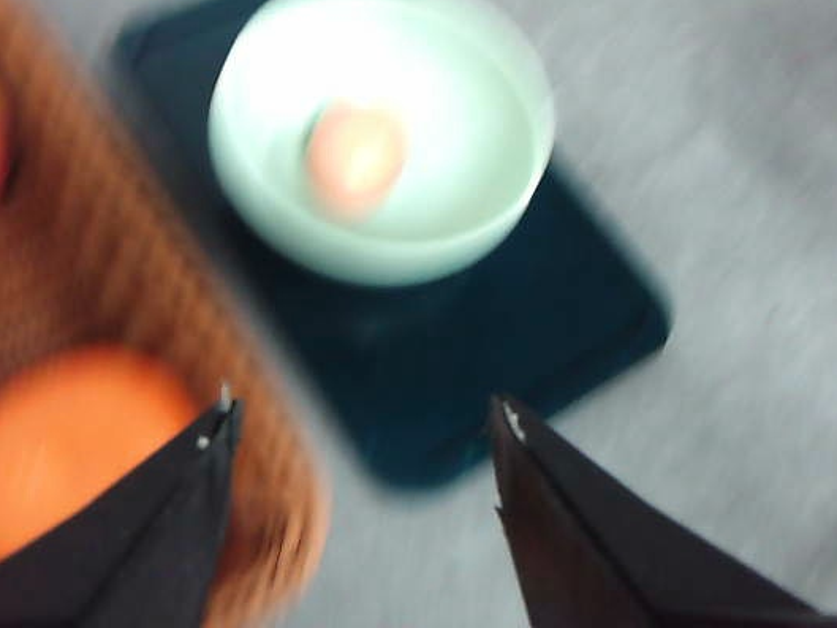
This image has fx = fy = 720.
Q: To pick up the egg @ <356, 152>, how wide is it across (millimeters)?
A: Approximately 45 millimeters
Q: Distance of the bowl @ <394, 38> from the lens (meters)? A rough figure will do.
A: Approximately 0.34 meters
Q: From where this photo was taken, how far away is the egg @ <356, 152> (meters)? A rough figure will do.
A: Approximately 0.33 meters
